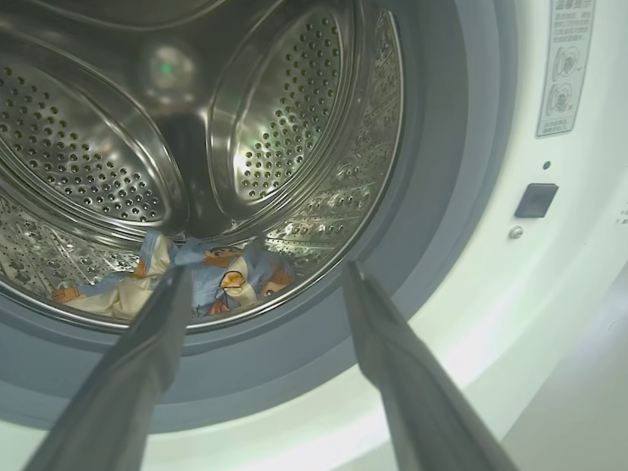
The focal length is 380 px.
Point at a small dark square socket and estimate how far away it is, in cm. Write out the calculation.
Position in the image: (537, 199)
Endpoints: (527, 218), (544, 183)
Size in the image = √((544 - 527)² + (218 - 183)²) = 39 px
Physical size ≈ 2.2 cm
Distance = focal length × physical size / size in the image = 380 × 2.2 / 39 = 21.4 cm
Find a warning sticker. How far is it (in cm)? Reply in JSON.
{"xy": [564, 45], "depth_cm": 17.3}
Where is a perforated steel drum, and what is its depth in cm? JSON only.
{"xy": [52, 139], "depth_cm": 47.8}
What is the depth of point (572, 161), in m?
0.212
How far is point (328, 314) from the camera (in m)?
0.275
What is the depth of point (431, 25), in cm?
17.4
